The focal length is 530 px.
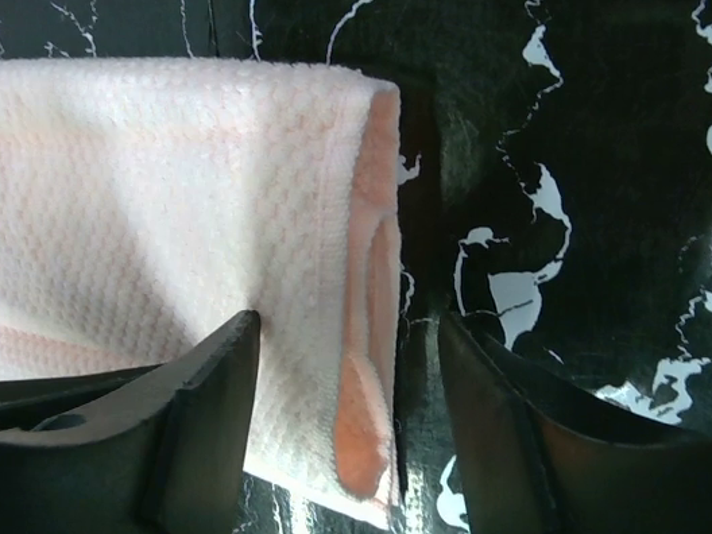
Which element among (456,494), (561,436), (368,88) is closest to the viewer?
(561,436)

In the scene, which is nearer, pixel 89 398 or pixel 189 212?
pixel 89 398

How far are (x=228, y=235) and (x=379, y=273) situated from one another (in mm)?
42

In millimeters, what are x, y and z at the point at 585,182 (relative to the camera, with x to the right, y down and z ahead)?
(55, -20, 125)

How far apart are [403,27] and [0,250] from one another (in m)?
0.157

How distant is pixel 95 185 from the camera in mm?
159

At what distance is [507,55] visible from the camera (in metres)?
0.123

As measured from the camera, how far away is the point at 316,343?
0.139 meters

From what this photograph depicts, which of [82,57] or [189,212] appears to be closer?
[189,212]

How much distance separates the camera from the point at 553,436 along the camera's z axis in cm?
6.8

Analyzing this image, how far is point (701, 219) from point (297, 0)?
114 mm

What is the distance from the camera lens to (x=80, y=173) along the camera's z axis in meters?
0.160

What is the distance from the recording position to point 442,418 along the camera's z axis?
0.536 feet

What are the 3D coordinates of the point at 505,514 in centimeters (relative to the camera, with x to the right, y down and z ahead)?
(2.5, 4.2, 8.9)

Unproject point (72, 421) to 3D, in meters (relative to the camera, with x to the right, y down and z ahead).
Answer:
(-0.041, 0.022, 0.076)

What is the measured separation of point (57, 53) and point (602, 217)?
0.184 metres

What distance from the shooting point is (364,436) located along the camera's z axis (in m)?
0.146

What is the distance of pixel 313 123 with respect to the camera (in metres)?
0.119

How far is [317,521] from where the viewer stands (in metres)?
0.203

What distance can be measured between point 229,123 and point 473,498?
0.102 m

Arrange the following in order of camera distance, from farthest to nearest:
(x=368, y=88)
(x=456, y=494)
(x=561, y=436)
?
(x=456, y=494)
(x=368, y=88)
(x=561, y=436)

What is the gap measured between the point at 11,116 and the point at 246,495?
6.41 inches

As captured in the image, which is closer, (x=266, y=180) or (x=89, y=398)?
(x=89, y=398)
